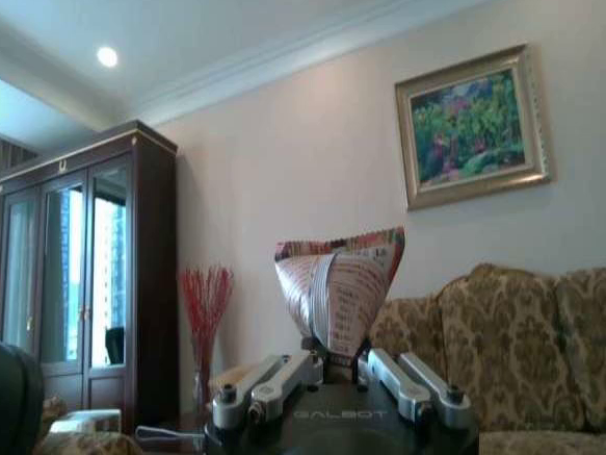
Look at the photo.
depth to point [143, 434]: 184 cm
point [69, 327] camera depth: 249 cm
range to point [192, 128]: 283 cm
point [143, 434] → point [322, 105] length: 191 cm
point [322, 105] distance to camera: 243 cm
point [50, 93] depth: 265 cm
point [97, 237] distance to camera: 249 cm
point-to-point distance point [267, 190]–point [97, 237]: 128 cm
